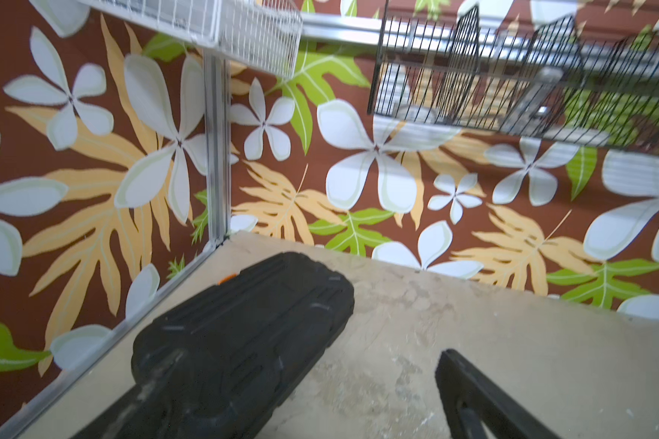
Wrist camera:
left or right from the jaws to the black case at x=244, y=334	left
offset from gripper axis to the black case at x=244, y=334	left: 7.0 cm, then down: 11.9 cm
